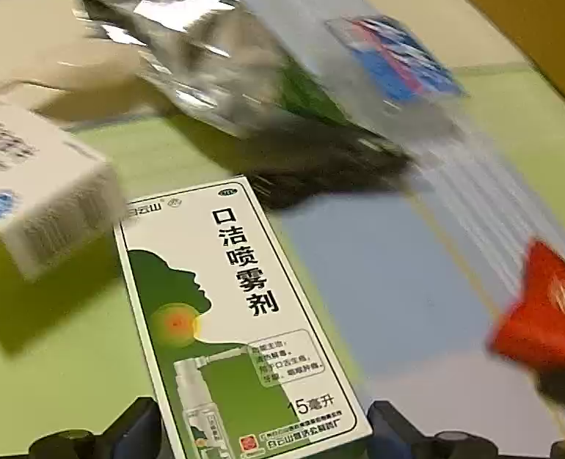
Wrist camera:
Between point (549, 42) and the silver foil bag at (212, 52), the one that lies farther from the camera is point (549, 42).
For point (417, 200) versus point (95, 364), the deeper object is point (417, 200).
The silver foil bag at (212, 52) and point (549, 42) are 25 centimetres apart.
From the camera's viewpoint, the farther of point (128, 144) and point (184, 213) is point (128, 144).
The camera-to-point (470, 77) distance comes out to 35 centimetres.
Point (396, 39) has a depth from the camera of 30 centimetres.
